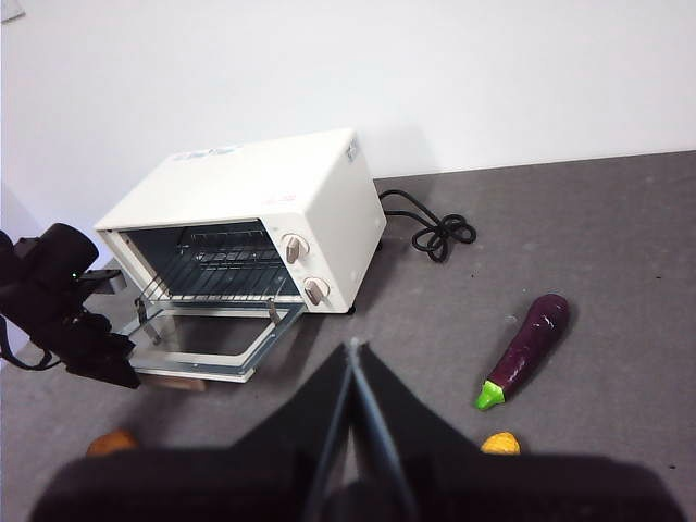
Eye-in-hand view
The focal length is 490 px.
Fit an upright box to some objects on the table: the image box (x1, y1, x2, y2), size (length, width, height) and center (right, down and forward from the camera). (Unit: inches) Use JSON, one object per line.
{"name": "purple eggplant", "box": [475, 294, 570, 410], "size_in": [6.1, 1.4, 1.6], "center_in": [7.7, 4.1, 21.2]}

